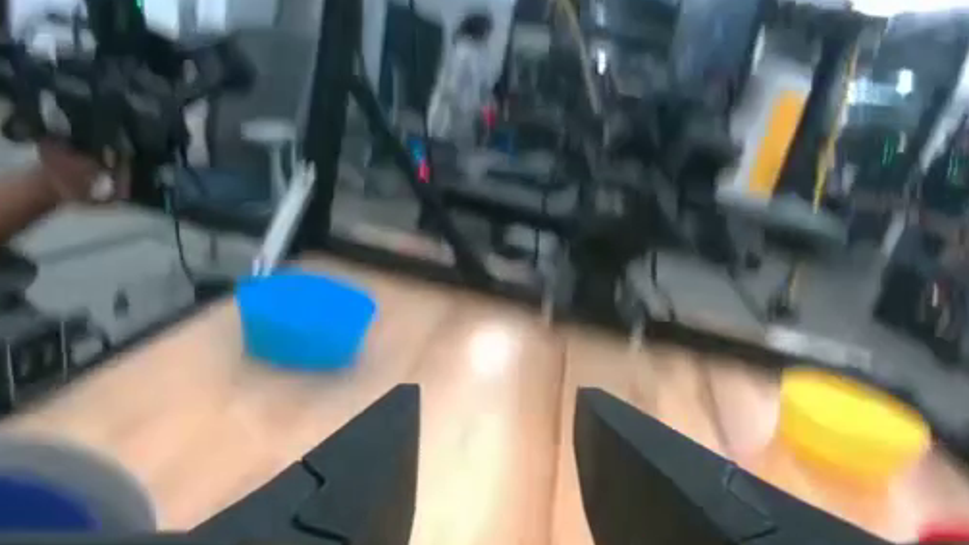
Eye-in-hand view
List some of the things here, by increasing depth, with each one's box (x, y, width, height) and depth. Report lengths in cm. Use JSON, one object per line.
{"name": "yellow bowl", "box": [780, 368, 150, 115], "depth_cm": 52.5}
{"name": "blue bowl", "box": [235, 272, 141, 100], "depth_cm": 57.4}

